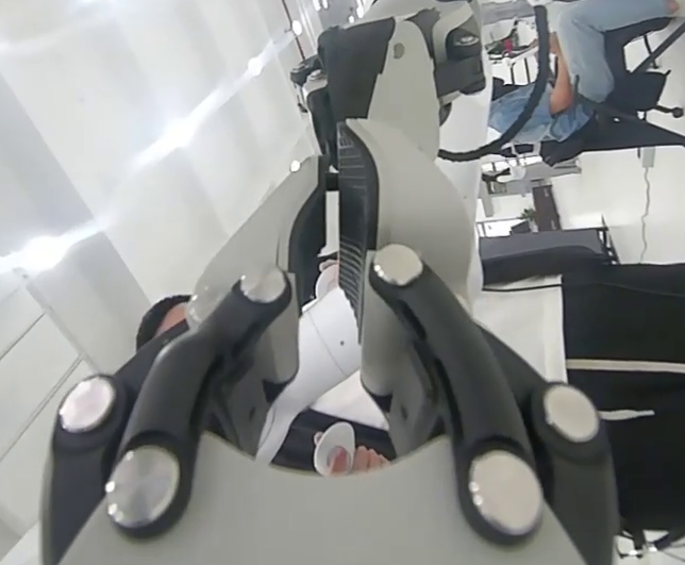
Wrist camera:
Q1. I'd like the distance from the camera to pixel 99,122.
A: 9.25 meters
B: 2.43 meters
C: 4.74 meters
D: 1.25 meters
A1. C

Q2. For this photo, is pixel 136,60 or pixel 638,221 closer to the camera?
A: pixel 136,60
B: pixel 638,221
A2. B

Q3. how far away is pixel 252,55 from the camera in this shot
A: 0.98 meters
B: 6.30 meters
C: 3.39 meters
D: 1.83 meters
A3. B

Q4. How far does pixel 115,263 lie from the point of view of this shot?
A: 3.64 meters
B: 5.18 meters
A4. B

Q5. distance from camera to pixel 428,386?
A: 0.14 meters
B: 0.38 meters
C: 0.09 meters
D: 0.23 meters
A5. C

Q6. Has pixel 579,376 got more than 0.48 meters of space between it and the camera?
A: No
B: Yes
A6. B

